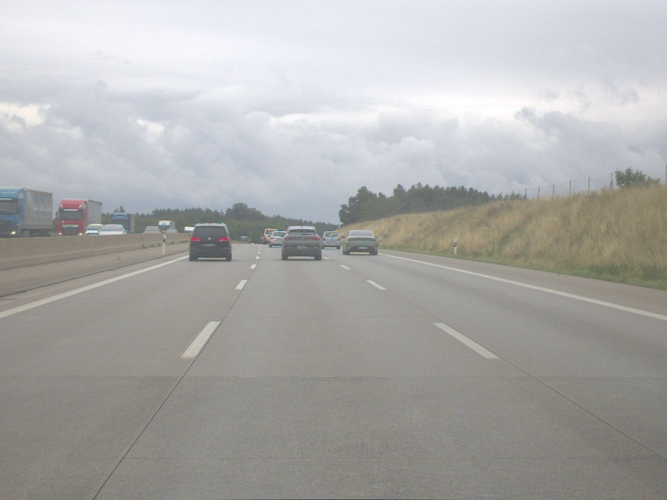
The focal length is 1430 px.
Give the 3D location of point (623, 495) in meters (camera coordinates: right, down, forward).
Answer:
(1.69, 1.42, 8.31)

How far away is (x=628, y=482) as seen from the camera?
28.1ft

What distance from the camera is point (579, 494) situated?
8.18 metres

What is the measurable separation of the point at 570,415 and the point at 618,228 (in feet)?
175

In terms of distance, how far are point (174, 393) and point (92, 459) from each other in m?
3.62

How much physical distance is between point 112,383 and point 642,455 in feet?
19.2

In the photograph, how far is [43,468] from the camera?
29.2 feet

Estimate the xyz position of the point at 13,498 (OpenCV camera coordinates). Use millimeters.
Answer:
(-1782, 1379, 7953)

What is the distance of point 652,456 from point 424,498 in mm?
2140

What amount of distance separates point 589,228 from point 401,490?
6211 centimetres

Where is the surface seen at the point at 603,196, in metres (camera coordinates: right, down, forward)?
(14.26, -2.78, 75.46)

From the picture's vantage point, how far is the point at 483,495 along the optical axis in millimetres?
8164

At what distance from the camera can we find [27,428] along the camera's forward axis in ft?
34.9

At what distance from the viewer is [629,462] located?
9.37 metres

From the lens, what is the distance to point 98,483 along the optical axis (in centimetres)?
839

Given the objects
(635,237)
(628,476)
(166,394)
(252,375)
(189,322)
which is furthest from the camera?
(635,237)

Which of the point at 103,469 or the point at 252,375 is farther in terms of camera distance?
the point at 252,375

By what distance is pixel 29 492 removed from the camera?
26.4ft

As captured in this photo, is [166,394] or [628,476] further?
[166,394]

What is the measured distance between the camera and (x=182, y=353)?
16.8 meters

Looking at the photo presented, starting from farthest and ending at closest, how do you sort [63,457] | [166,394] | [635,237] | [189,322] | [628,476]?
[635,237] > [189,322] > [166,394] > [63,457] > [628,476]

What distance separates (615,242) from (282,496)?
5414 cm

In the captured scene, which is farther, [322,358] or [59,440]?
[322,358]
